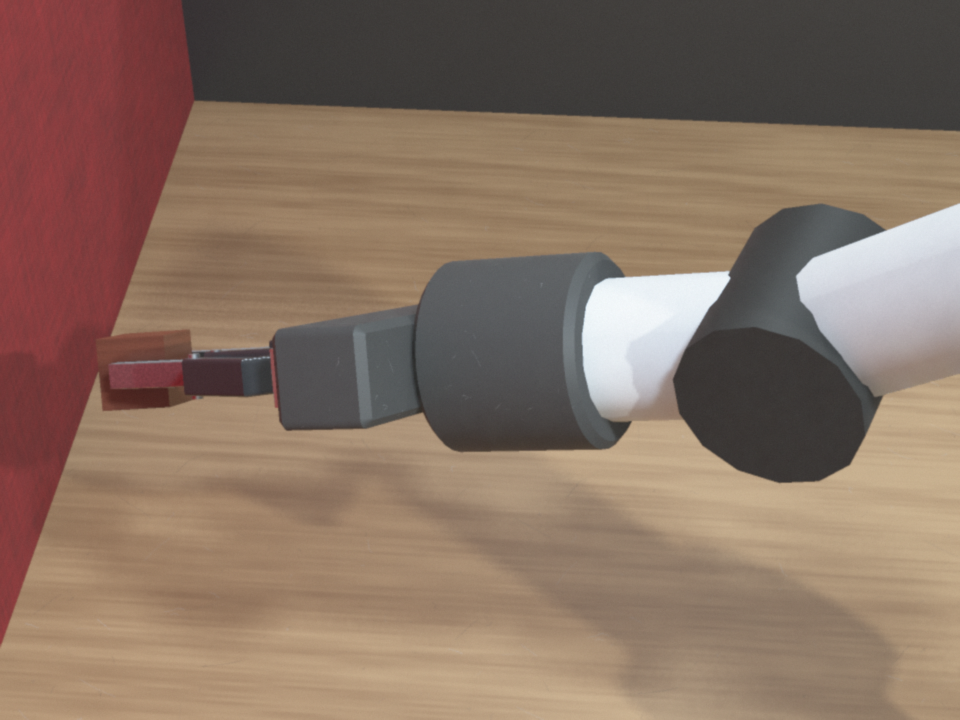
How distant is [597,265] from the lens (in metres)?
0.681

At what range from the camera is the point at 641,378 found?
25.96 inches

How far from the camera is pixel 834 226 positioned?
2.144 ft

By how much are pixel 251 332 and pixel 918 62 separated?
426 millimetres

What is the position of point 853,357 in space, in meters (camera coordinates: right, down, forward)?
(0.118, -0.001, 0.611)

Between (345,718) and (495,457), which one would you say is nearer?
(345,718)

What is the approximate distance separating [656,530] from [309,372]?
1.003 feet

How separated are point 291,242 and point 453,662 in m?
0.321

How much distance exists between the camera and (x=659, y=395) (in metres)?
0.660

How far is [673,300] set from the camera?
0.657 m

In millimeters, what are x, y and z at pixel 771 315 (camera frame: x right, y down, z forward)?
(94, -14, 619)

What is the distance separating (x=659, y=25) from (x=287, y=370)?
53.9 cm

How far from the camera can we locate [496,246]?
1089 mm

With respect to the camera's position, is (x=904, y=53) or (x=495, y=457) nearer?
(x=495, y=457)

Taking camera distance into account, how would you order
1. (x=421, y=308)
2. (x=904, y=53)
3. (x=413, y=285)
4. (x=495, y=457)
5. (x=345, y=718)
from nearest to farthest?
(x=421, y=308), (x=345, y=718), (x=495, y=457), (x=413, y=285), (x=904, y=53)

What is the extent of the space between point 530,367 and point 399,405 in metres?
0.049

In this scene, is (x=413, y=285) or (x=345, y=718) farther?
(x=413, y=285)

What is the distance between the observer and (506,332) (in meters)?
0.668

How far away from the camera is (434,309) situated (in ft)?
2.244

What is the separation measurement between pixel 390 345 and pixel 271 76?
54.9cm

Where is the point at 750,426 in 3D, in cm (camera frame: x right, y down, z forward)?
(9.0, 2.2, 64.3)

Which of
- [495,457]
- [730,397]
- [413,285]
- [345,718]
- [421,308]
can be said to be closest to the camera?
[730,397]

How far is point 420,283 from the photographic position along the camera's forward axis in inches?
41.93
